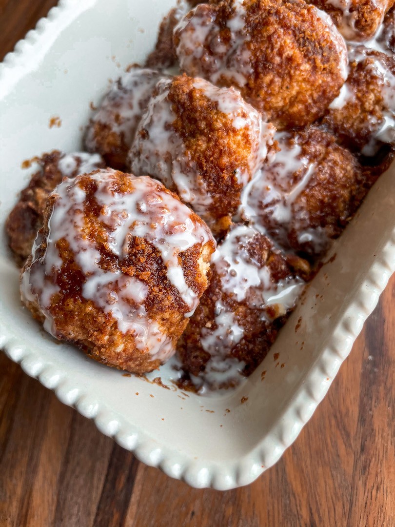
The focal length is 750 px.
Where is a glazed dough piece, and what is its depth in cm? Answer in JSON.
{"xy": [117, 268], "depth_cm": 25.8}
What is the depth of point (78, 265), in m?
0.257
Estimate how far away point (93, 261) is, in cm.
25.6
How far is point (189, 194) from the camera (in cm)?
28.4
